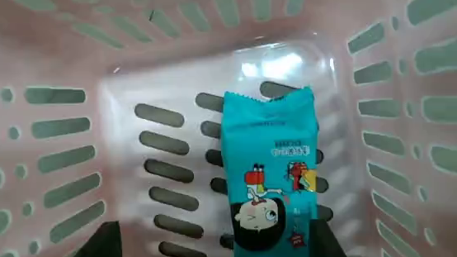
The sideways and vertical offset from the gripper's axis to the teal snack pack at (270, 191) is three centimetres to the right and one centimetre up.
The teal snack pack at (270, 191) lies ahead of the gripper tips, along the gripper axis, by one centimetre.
